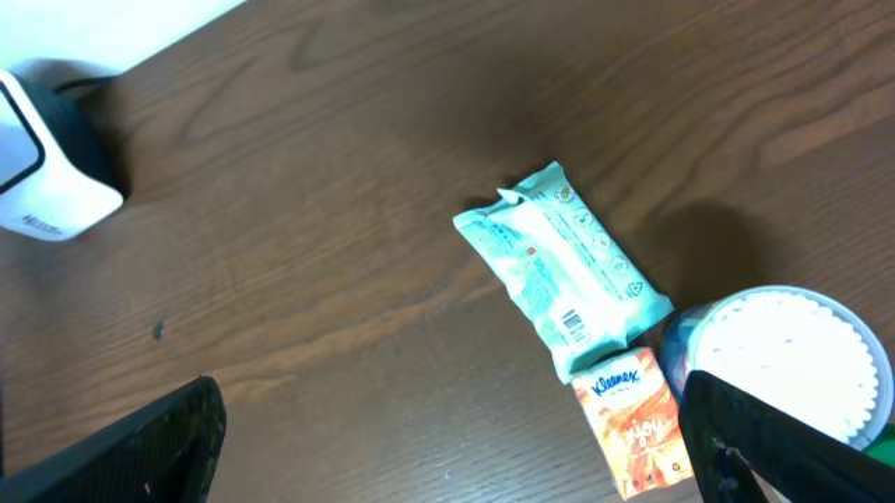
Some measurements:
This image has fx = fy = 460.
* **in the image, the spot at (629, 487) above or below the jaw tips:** below
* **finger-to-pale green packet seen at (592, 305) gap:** 22 centimeters
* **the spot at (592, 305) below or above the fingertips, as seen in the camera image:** above
